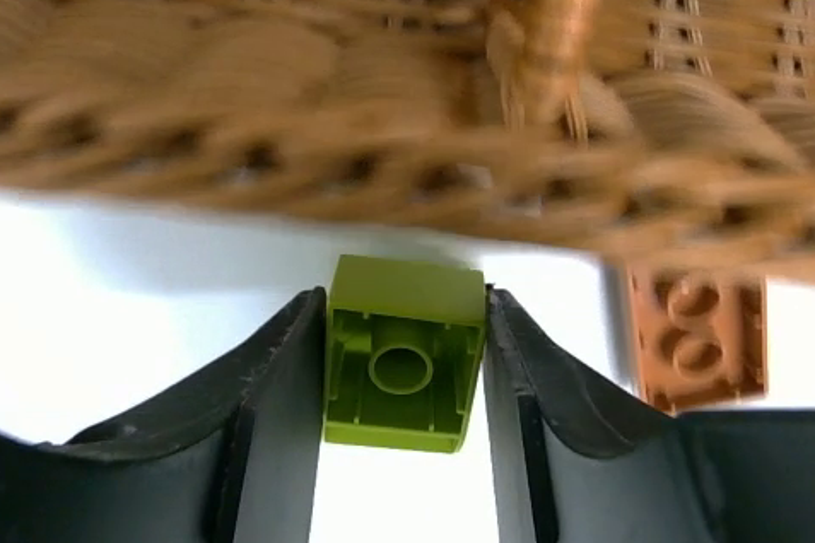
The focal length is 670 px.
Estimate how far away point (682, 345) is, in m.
0.155
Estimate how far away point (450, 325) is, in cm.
13.6
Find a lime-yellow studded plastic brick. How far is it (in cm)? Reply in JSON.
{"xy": [404, 321], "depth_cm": 13.4}
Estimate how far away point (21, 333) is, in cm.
15.7
